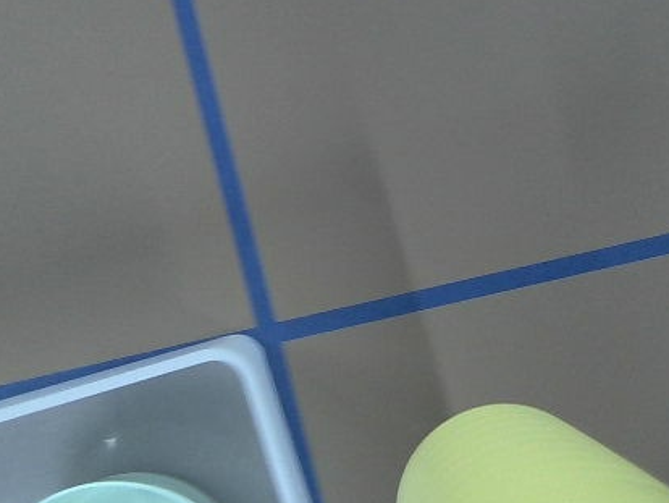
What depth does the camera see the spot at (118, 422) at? 36.7 centimetres.
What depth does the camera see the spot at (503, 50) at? 36.2 centimetres.
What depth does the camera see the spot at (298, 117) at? 36.3 centimetres.
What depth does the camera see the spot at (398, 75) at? 36.2 centimetres.
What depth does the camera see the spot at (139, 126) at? 36.2 centimetres.
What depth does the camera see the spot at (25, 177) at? 36.3 centimetres.
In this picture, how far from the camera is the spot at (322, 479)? 37.0 centimetres.
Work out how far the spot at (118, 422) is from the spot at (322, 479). 10.2 centimetres.
